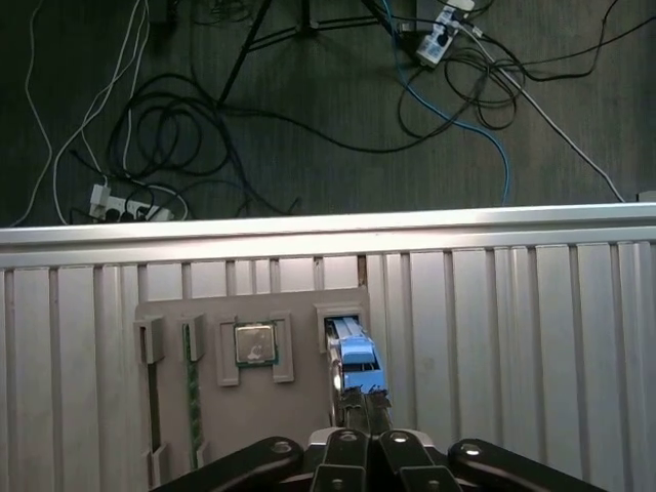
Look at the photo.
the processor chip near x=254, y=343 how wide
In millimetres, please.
About 34 millimetres

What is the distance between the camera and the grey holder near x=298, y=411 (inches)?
About 13.9 inches

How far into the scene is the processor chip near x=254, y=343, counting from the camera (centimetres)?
About 34.2 centimetres

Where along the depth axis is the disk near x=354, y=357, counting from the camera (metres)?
About 0.204 metres

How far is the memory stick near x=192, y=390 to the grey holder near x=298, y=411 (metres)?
About 0.092 metres

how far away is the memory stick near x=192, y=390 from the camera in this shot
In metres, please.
About 0.333 metres

